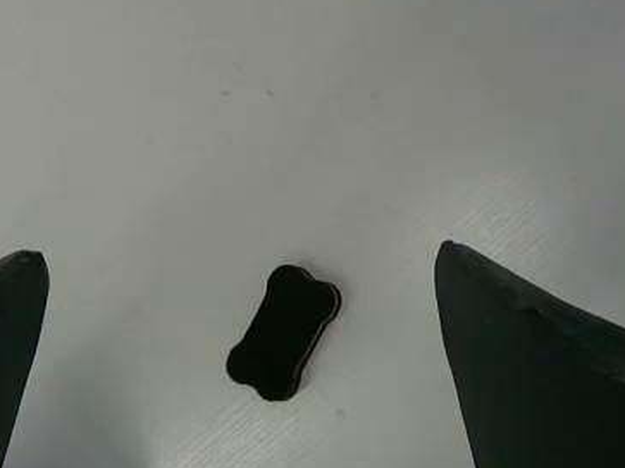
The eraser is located 228mm from the end effector's fingertips.
